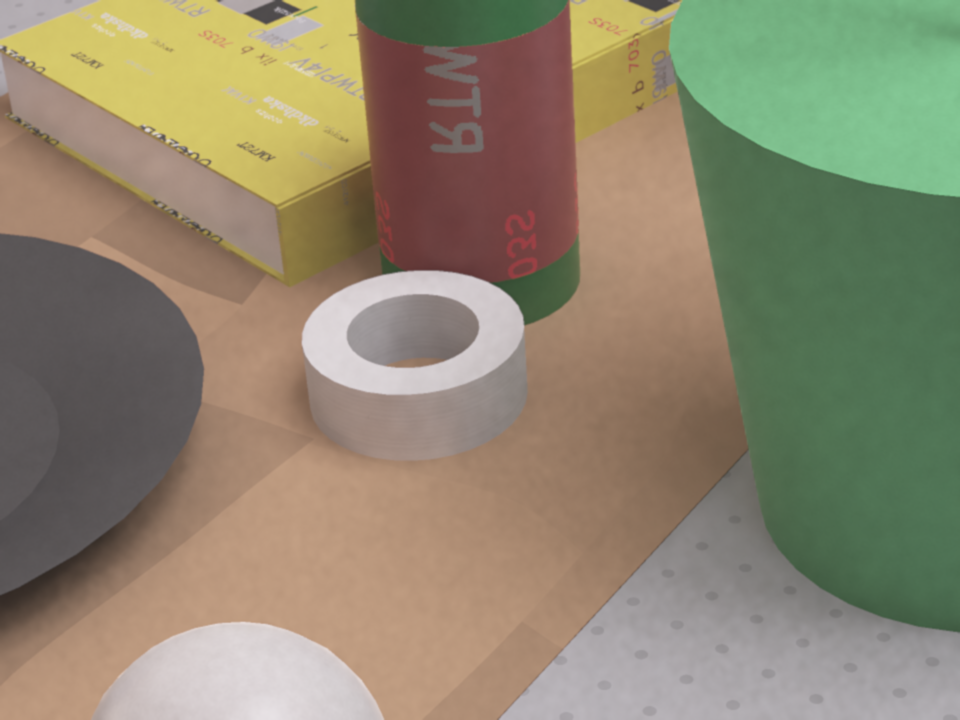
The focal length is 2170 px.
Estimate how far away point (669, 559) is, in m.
0.474
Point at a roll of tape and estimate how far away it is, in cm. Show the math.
Position in the image: (421, 396)
Opposite edges: (306, 374), (525, 356)
Apparent span = sqrt((525 - 306)**2 + (374 - 356)**2) = 220 px
Real span ~ 5.2 cm
Distance from the camera = focal length * real span / apparent span = 2170 * 5.2 / 220 = 51.3 cm
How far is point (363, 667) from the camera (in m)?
0.451
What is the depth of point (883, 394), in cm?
41.0
